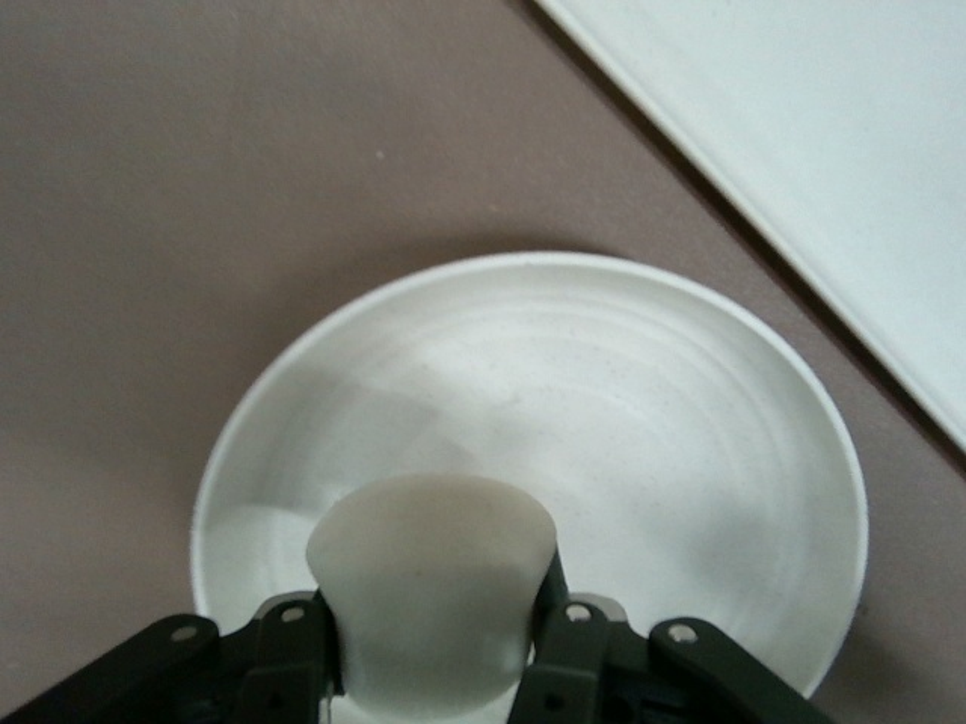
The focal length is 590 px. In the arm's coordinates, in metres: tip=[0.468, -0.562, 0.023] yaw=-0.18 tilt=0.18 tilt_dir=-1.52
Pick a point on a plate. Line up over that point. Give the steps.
Plate: at (606, 385)
Going straight down, the gripper lands at: (452, 533)
Gap right in the image ≈ 0.049 m
Gap up in the image ≈ 0.052 m
Image right, in the arm's axes = (cos(yaw), sin(yaw)) = (cos(-0.18), sin(-0.18)) = (0.984, -0.179)
Image up, in the arm's axes = (-sin(yaw), cos(yaw)) = (0.179, 0.984)
Move = gap right * image right + gap up * image up = 0.049 * (0.984, -0.179) + 0.052 * (0.179, 0.984) = (0.058, 0.042) m
Target = tip + move = (0.468, -0.562) + (0.058, 0.042) = (0.526, -0.520) m
Length of the move = sqrt(0.058^2 + 0.042^2) = 0.072 m
Lined up before the move (within 0.02 m)? 0.072 >= 0.02, so no
